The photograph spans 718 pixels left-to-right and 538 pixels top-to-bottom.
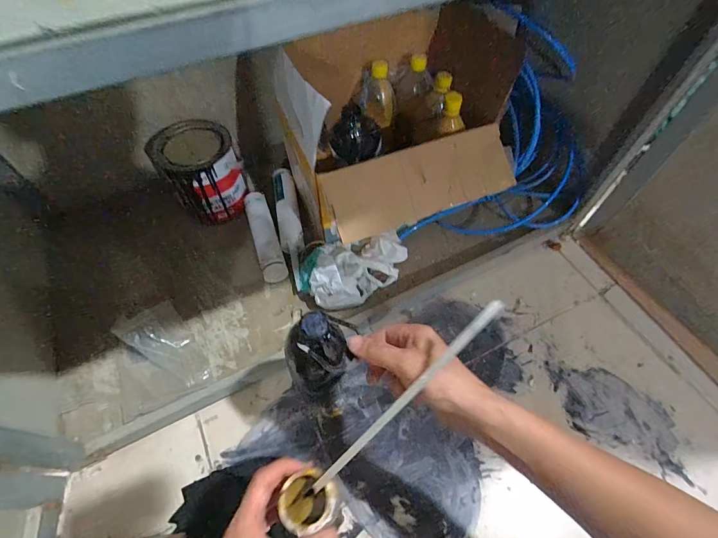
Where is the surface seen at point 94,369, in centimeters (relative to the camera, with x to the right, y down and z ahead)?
(-46.2, 17.6, 63.1)

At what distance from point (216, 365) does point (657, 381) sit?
0.81 metres

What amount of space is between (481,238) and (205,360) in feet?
1.98

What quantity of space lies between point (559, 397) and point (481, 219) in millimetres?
395

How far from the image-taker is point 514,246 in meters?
0.79

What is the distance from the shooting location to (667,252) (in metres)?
0.71

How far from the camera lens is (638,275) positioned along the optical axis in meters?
0.78

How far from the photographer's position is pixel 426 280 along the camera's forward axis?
758mm

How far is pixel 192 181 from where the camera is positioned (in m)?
0.71

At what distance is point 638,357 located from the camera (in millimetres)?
694

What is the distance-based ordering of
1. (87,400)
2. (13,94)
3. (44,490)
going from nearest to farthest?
(13,94) < (44,490) < (87,400)

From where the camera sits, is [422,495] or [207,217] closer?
[422,495]

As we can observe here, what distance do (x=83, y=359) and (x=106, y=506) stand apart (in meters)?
0.24

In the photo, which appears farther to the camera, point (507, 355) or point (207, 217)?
point (207, 217)

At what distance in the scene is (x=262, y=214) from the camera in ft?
2.53

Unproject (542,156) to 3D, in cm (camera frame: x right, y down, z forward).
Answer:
(38.2, -23.3, 75.2)

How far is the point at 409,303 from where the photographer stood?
74.3cm

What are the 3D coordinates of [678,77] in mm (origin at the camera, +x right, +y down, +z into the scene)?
(479, -288, 542)

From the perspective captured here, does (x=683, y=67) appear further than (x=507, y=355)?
No

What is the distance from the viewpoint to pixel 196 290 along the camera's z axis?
0.73 meters

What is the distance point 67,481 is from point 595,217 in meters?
1.13

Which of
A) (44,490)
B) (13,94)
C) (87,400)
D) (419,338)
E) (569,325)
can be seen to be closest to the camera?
(13,94)

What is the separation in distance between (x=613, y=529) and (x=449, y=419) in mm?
141
